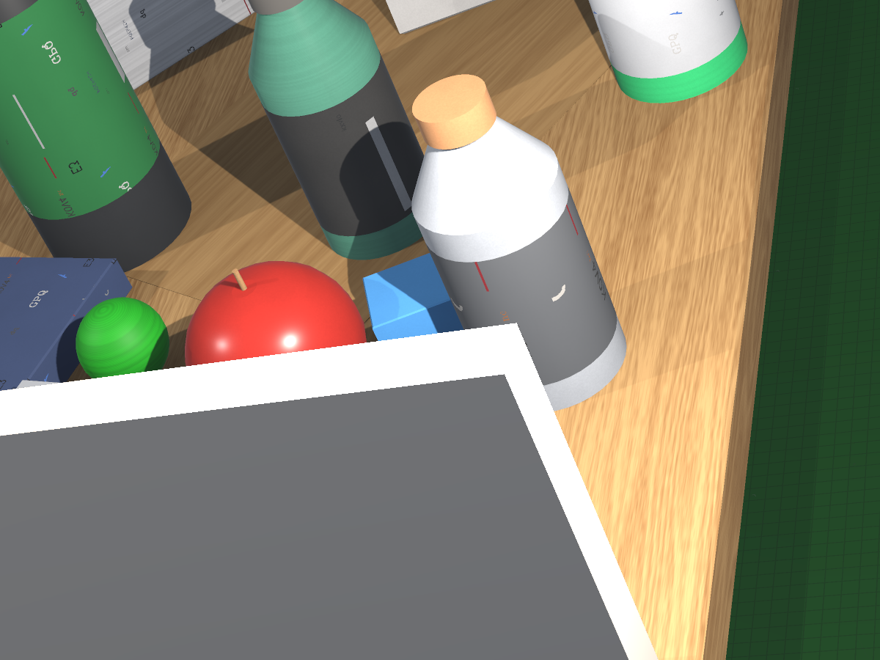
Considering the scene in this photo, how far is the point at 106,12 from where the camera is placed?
3.810 ft

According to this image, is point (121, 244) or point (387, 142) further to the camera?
point (121, 244)

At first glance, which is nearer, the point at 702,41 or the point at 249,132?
the point at 702,41

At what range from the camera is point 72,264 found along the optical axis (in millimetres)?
1037

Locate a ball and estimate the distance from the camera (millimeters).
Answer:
[122,339], 949 millimeters

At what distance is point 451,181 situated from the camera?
808 millimetres

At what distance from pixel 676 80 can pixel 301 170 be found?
0.603 ft

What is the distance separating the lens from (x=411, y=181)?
97.6 cm

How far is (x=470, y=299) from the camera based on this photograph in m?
0.837

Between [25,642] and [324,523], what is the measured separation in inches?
5.10

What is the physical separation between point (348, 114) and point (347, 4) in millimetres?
256

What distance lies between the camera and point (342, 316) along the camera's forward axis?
0.880 meters

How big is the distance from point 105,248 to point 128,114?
0.226 feet

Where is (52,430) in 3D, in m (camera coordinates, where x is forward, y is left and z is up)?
(0.605, 0.112, -0.029)

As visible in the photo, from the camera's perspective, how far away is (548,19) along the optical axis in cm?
109.7

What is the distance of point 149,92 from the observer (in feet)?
3.880

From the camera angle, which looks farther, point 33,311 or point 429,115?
point 33,311

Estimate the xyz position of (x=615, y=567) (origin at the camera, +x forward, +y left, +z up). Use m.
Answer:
(0.627, -0.052, -0.071)
